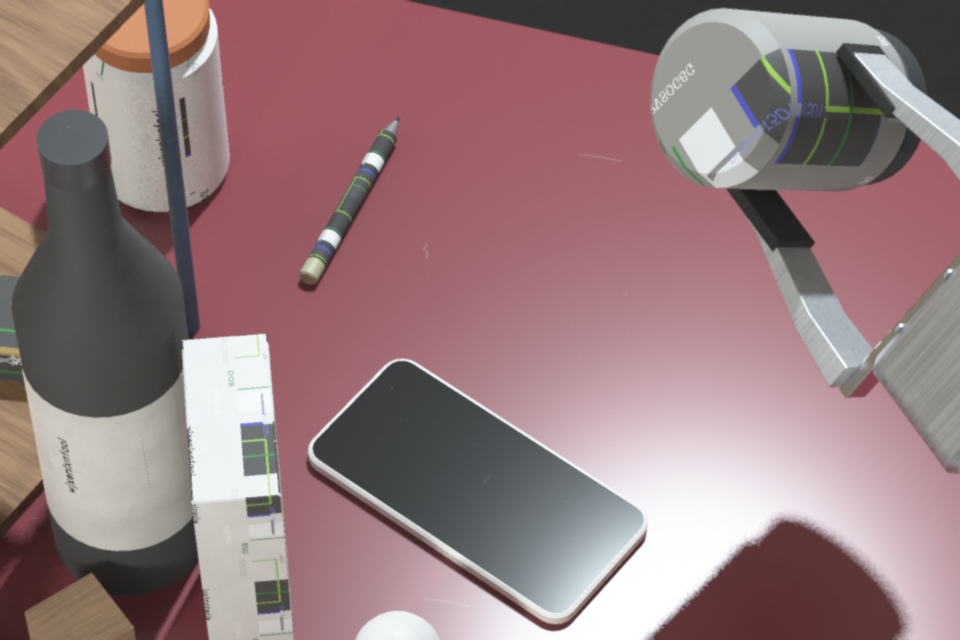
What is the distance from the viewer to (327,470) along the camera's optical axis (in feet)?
5.703

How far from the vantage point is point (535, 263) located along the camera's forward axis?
71.71 inches

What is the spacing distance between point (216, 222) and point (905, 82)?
44.6cm

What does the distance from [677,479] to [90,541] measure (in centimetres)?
29.0

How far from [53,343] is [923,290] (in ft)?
1.597

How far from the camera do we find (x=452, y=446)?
68.69 inches

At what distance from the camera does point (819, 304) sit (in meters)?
1.550

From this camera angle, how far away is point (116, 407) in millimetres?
1579

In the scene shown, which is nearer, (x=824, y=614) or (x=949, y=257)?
(x=824, y=614)

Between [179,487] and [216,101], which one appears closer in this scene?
[179,487]

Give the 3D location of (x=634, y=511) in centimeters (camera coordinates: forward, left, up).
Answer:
(172.2, -7.5, -9.3)

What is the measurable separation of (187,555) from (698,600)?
0.805 feet

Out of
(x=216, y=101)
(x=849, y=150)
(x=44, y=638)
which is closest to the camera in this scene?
(x=849, y=150)

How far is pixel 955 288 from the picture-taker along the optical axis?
148.6 centimetres

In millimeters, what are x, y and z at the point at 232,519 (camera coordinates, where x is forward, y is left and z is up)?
(1535, 107, -86)

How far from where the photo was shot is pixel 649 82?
6.208 feet

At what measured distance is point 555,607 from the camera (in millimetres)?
1690
